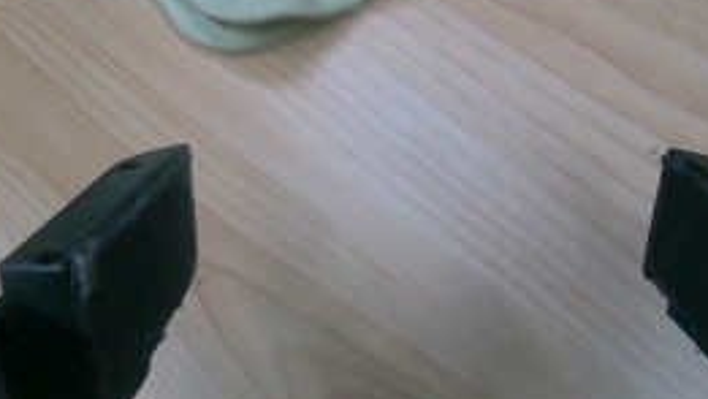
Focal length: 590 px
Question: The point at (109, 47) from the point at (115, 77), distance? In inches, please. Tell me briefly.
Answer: About 0.5 inches apart.

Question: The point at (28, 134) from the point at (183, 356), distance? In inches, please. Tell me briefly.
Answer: About 3.1 inches apart.

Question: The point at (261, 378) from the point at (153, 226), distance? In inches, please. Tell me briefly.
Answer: About 2.4 inches apart.

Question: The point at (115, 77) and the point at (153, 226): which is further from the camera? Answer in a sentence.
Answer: I think the point at (115, 77).

